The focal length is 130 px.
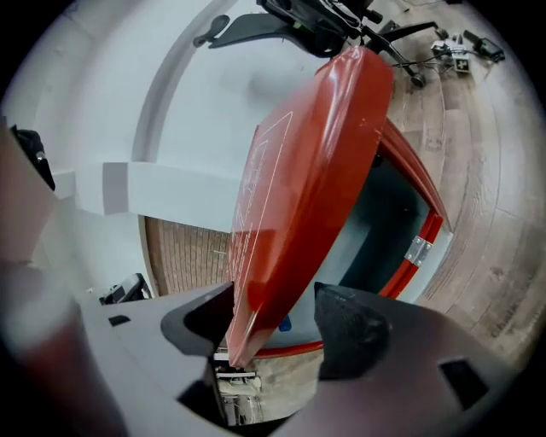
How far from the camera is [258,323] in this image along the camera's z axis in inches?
3.79

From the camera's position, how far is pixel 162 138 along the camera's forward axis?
778 mm

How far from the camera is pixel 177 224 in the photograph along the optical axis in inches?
42.00

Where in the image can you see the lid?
[299,171]

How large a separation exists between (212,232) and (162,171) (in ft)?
2.224

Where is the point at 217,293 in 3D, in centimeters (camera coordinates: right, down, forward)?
(-3.3, 4.3, 6.9)

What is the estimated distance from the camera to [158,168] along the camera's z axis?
714mm

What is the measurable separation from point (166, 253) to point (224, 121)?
1388 mm

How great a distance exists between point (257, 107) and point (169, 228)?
4.418ft

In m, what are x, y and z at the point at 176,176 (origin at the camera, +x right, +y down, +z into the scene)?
(-0.682, -0.319, 0.766)

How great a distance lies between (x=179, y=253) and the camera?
1165 millimetres

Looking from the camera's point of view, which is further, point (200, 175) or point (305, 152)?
point (200, 175)

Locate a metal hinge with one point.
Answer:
(417, 251)

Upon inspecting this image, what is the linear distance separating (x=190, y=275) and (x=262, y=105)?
1.845 metres

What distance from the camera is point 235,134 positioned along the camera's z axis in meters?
0.910

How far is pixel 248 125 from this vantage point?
905mm

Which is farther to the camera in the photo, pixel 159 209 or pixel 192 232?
pixel 192 232

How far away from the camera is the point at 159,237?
1.060m

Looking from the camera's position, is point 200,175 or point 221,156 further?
point 221,156
